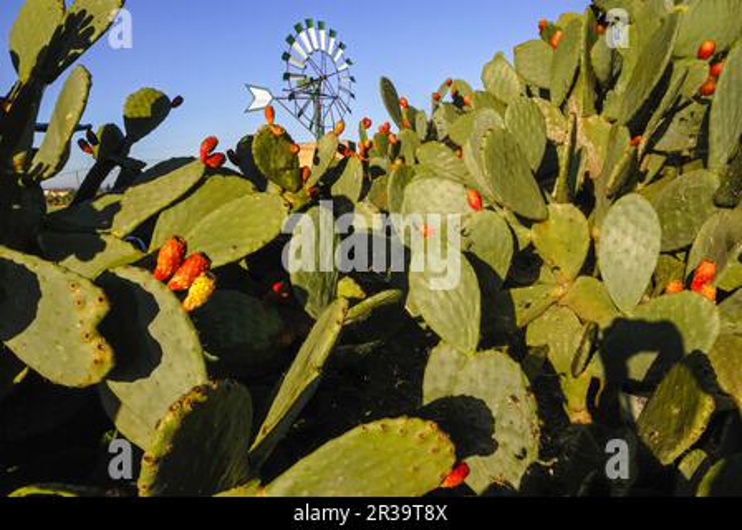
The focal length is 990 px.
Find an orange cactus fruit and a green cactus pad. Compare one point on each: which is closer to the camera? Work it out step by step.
Orange cactus fruit: at (171, 257), depth ≈ 154.5 cm
Green cactus pad: at (373, 462), depth ≈ 128.2 cm
Depths: 128.2 < 154.5
Closer: green cactus pad
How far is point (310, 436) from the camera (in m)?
1.689
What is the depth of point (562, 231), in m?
1.992
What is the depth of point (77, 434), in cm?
160.5
